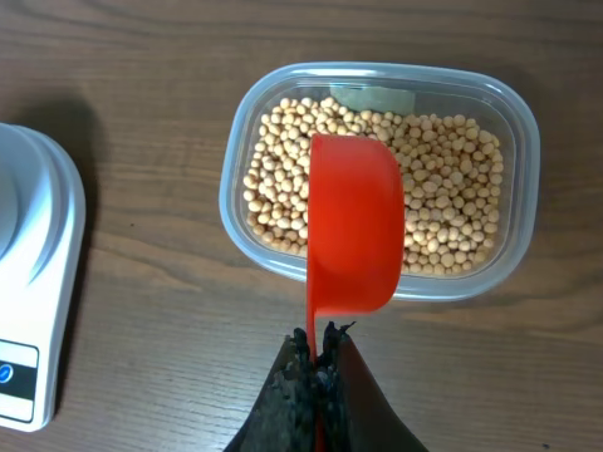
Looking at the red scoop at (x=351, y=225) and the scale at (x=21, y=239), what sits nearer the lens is the red scoop.
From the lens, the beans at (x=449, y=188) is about 0.219 m away.
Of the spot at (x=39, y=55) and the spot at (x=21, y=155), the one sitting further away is the spot at (x=39, y=55).
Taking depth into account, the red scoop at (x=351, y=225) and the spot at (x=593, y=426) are 0.242 m apart.
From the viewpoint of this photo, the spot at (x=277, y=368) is 0.083 m away.
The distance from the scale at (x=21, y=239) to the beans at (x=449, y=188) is 0.285 m.
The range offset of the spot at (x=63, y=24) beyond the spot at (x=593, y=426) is 0.123 m.
